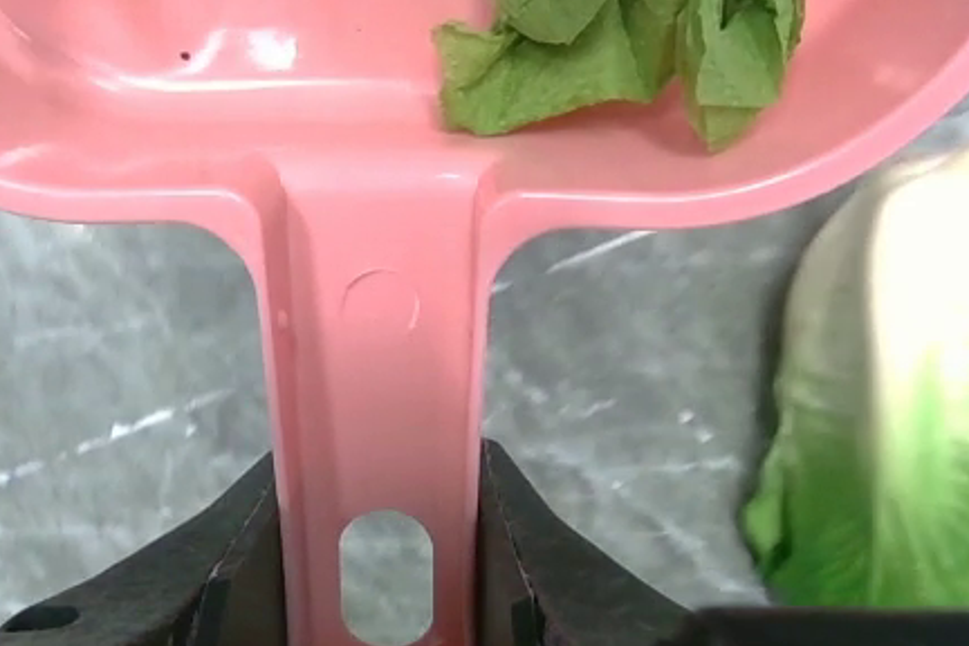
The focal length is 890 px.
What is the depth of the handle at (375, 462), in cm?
11.0
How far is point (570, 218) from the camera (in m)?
0.096
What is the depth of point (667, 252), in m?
0.312
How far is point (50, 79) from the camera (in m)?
0.115
